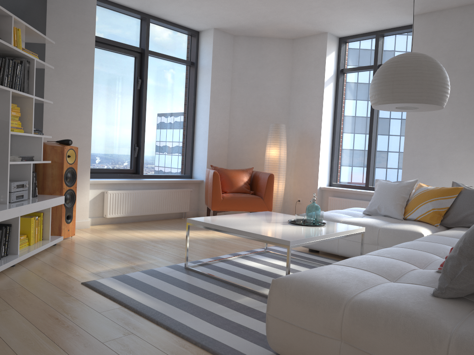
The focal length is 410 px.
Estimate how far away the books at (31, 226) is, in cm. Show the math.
Opposite edges: (32, 212), (32, 244)
Physical span ≈ 30.6 cm
Span in the image = 244 - 212 = 32 px
Distance = focal length * physical span / span in the image = 410 * 30.6 / 32 = 392.1 cm
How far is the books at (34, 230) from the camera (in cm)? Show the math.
Opposite edges: (26, 215), (32, 244)
Physical span ≈ 28.0 cm
Span in the image = sqrt((32 - 26)^2 + (244 - 215)^2) = 30 px
Distance = focal length * physical span / span in the image = 410 * 28.0 / 30 = 382.7 cm
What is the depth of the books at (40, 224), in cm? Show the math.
Opposite edges: (36, 212), (41, 240)
Physical span ≈ 28.1 cm
Span in the image = sqrt((41 - 36)^2 + (240 - 212)^2) = 28 px
Distance = focal length * physical span / span in the image = 410 * 28.1 / 28 = 411.5 cm
